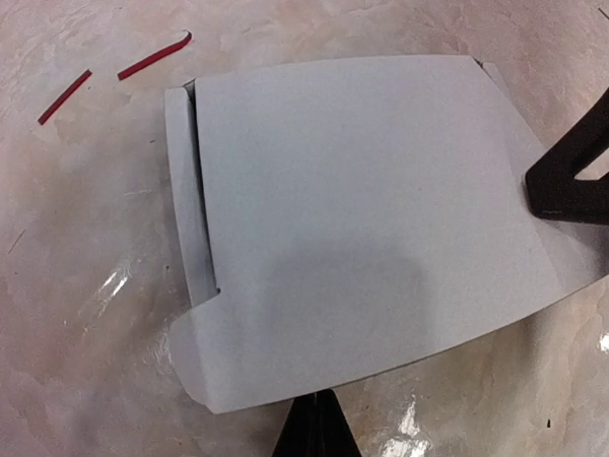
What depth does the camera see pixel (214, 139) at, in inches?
The depth is 4.1 inches.
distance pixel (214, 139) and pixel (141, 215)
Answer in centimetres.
Estimated: 4.6 centimetres.
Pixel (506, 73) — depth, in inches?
Depth: 6.9 inches.
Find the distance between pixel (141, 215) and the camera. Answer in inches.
Approximately 5.0 inches.
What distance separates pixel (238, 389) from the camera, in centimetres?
Somewhere near 6.9 centimetres.
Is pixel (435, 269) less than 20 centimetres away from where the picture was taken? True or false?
True
